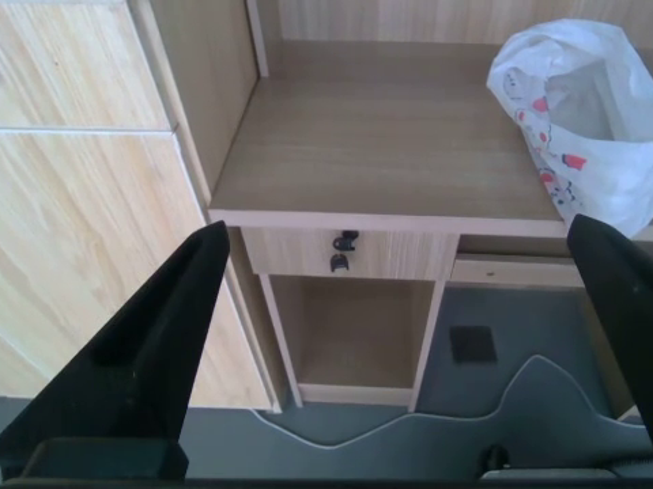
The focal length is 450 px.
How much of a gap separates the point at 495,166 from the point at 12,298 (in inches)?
27.91

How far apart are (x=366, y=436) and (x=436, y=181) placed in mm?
645

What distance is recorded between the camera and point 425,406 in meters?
0.987

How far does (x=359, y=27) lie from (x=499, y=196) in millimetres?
422

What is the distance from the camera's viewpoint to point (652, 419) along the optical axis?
8.9cm

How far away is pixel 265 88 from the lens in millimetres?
696

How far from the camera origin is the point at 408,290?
107.0 cm

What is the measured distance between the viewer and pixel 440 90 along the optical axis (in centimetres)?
68.1

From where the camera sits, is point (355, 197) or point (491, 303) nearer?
point (355, 197)

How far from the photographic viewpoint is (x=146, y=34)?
39.1cm

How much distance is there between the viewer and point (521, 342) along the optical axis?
106.3cm

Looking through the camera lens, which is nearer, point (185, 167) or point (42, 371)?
point (185, 167)

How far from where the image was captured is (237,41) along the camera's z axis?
618 millimetres

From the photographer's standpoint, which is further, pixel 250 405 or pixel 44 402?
pixel 250 405

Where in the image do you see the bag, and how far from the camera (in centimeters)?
(585, 116), 58.3 centimeters

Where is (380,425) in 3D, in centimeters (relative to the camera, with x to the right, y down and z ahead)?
(11.9, 39.9, 97.1)

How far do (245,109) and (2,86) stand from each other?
29.9 cm

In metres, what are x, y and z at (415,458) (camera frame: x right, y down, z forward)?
(0.189, 0.452, 0.925)
